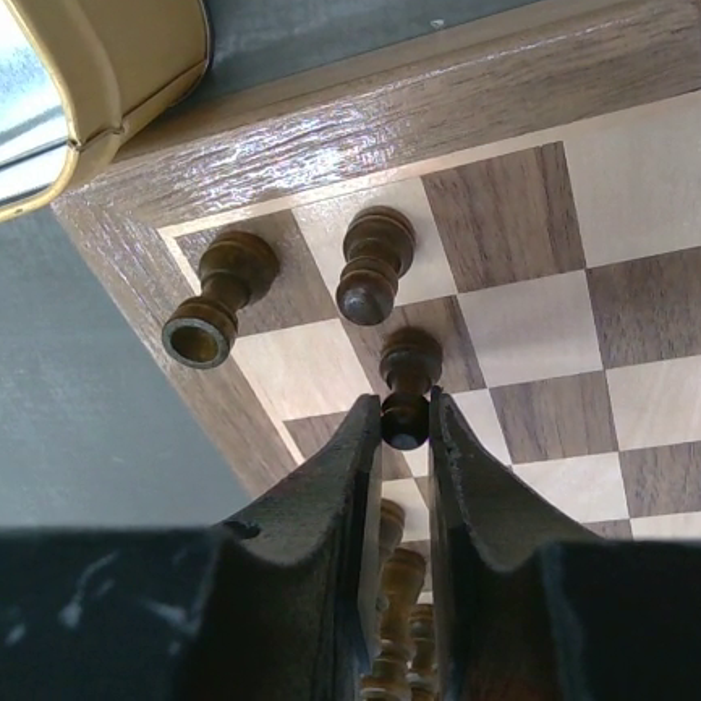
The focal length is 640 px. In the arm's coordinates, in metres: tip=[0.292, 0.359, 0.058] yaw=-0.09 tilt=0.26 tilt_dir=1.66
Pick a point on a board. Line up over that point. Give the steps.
Board: at (441, 70)
Going straight down, the gripper lands at: (408, 403)
Error right in the picture ≈ 0.006 m
Error up in the picture ≈ 0.072 m
Picture right, in the arm's axes = (cos(yaw), sin(yaw)) = (cos(-0.09), sin(-0.09)) = (0.996, -0.090)
Picture up, in the arm's axes = (-sin(yaw), cos(yaw)) = (0.090, 0.996)
Move = error right × picture right + error up × picture up = 0.006 × (0.996, -0.090) + 0.072 × (0.090, 0.996) = (0.012, 0.071) m
New position = tip + move = (0.292, 0.359) + (0.012, 0.071) = (0.304, 0.430) m
Distance to move = √(0.012² + 0.071²) = 0.072 m
Lined up before moving (within 0.02 m)? 0.072 ≥ 0.02, so no
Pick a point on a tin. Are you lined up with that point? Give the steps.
Tin: at (101, 38)
Going straight down, the gripper lands at: (408, 403)
Error right in the picture ≈ -0.049 m
Error up in the picture ≈ 0.080 m
Picture right, in the arm's axes = (cos(yaw), sin(yaw)) = (cos(-0.09), sin(-0.09)) = (0.996, -0.090)
Picture up, in the arm's axes = (-sin(yaw), cos(yaw)) = (0.090, 0.996)
Move = error right × picture right + error up × picture up = -0.049 × (0.996, -0.090) + 0.080 × (0.090, 0.996) = (-0.042, 0.084) m
New position = tip + move = (0.292, 0.359) + (-0.042, 0.084) = (0.250, 0.443) m
Distance to move = √((-0.042)² + 0.084²) = 0.094 m
Lined up (within 0.02 m)? 0.094 ≥ 0.02, so no
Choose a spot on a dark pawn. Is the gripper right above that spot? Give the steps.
Dark pawn: at (410, 358)
Going straight down, the gripper lands at: (408, 403)
Error right in the picture ≈ 0.000 m
Error up in the picture ≈ 0.007 m
Picture right, in the arm's axes = (cos(yaw), sin(yaw)) = (cos(-0.09), sin(-0.09)) = (0.996, -0.090)
Picture up, in the arm's axes = (-sin(yaw), cos(yaw)) = (0.090, 0.996)
Move = error right × picture right + error up × picture up = 0.000 × (0.996, -0.090) + 0.007 × (0.090, 0.996) = (0.001, 0.007) m
New position = tip + move = (0.292, 0.359) + (0.001, 0.007) = (0.293, 0.366) m
Distance to move = √(0.001² + 0.007²) = 0.007 m
Lined up (within 0.02 m)? 0.007 < 0.02, so yes
